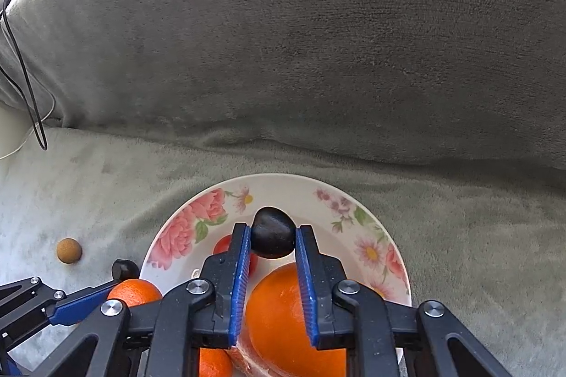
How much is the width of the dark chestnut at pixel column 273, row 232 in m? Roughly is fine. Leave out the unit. 0.02
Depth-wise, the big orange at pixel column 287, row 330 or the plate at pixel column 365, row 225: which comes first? big orange
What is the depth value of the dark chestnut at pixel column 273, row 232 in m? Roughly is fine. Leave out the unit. 0.12
